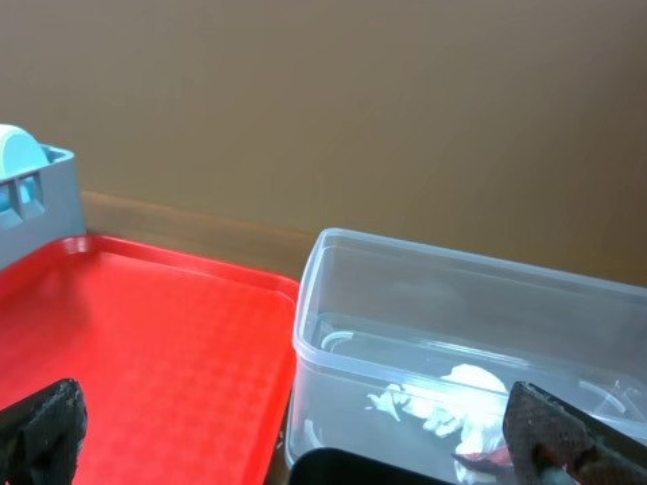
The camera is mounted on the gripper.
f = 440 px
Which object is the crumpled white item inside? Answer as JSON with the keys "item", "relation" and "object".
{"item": "crumpled white item", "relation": "in", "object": "clear plastic container"}

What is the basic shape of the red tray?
Rectangular with rounded corners

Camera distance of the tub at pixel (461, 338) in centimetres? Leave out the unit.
42.6

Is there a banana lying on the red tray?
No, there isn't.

